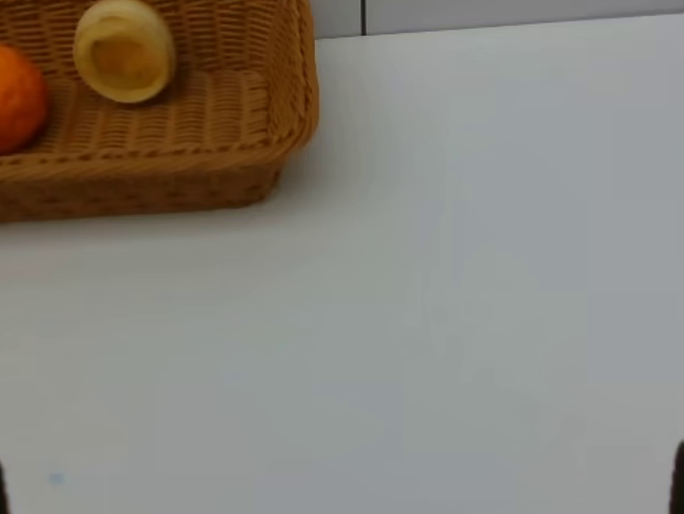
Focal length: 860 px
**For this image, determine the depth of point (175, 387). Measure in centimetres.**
About 44.5 centimetres

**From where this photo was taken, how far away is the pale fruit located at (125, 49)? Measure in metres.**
About 0.573 metres

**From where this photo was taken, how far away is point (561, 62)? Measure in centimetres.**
About 63.0 centimetres

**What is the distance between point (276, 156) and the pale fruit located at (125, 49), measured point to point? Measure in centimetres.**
About 16.2 centimetres

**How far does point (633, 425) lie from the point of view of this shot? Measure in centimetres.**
About 42.3 centimetres

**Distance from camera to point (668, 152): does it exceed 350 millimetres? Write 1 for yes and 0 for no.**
1

